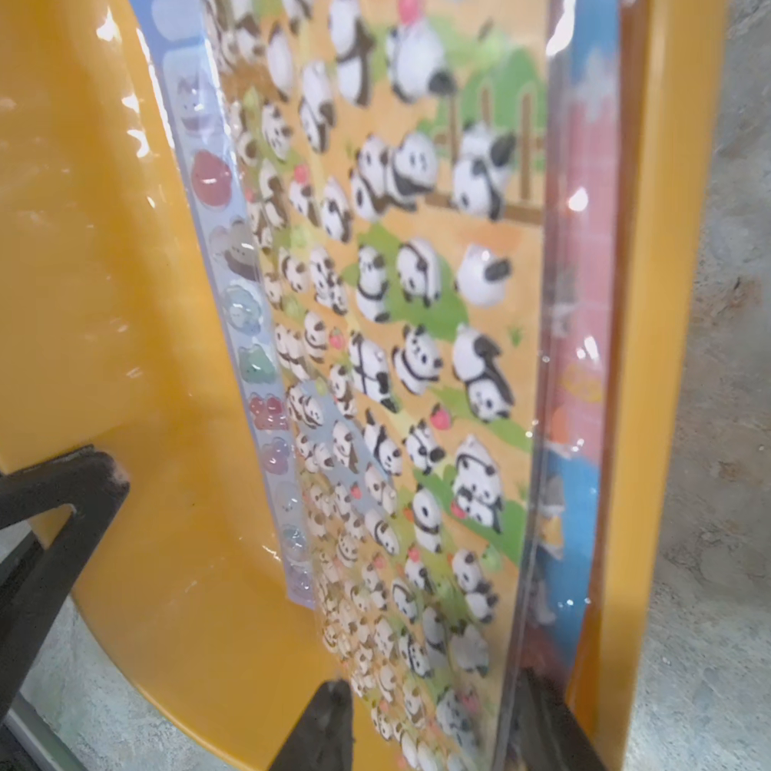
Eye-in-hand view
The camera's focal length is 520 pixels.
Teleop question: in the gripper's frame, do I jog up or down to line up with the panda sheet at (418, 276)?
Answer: The gripper should go up.
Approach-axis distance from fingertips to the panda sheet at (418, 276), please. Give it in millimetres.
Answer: It's 15 millimetres.
